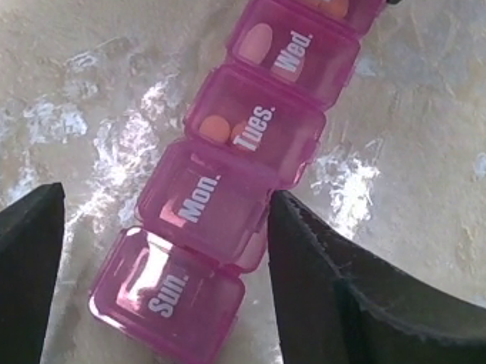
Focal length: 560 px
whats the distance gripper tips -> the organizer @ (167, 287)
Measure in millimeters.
25 mm
